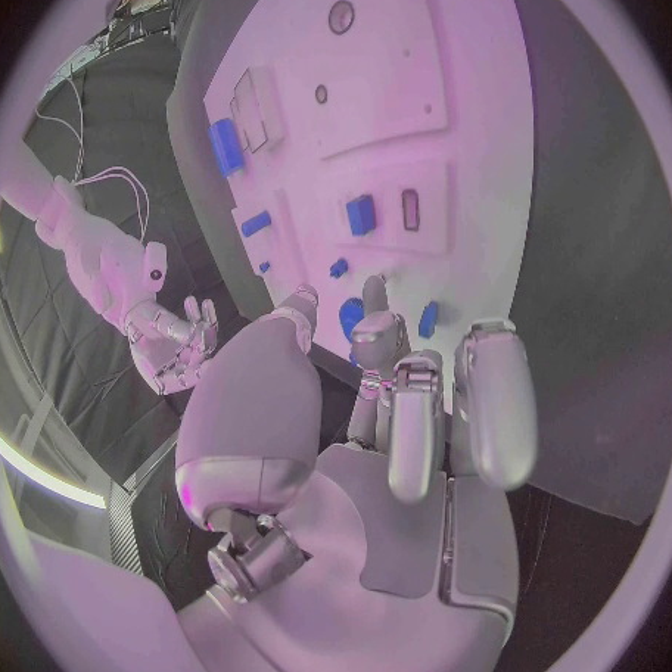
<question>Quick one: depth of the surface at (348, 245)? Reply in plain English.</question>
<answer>The z-distance from the camera to the surface at (348, 245) is 0.187m.</answer>
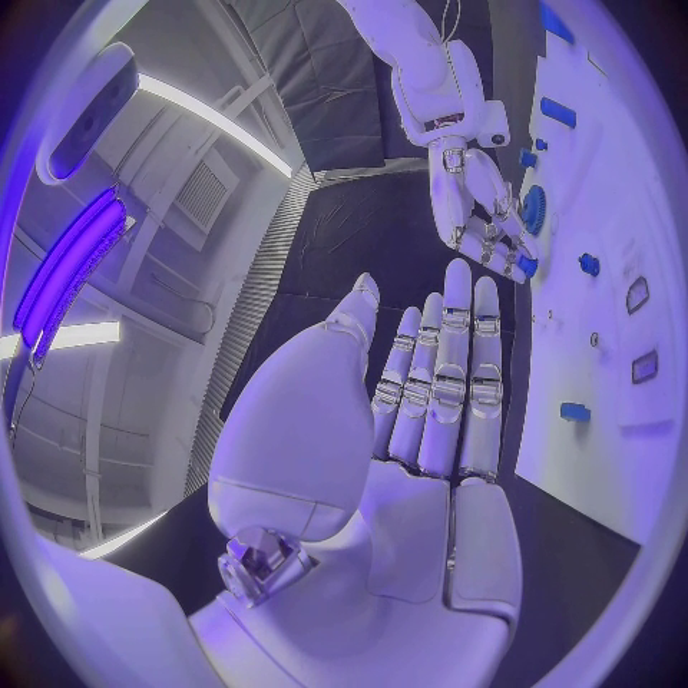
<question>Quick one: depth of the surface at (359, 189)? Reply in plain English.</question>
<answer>The z-distance from the camera to the surface at (359, 189) is 1.144m.</answer>
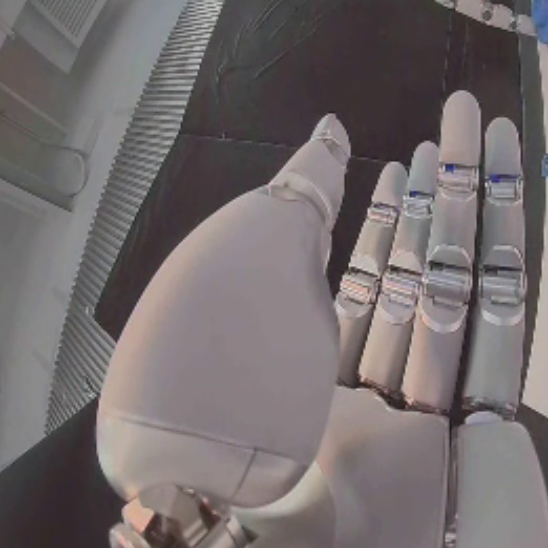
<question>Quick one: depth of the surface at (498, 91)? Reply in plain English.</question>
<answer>The z-distance from the camera to the surface at (498, 91) is 0.536m.</answer>
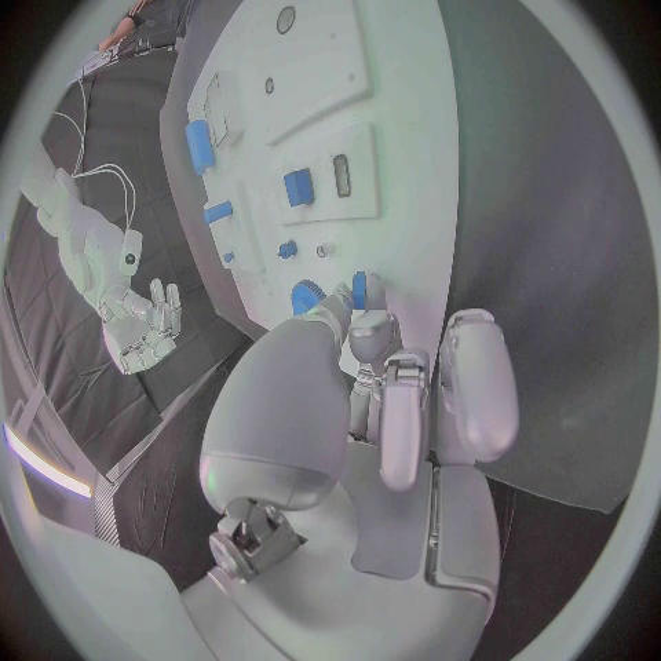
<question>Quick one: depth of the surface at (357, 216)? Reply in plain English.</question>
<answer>The z-distance from the camera to the surface at (357, 216) is 0.125m.</answer>
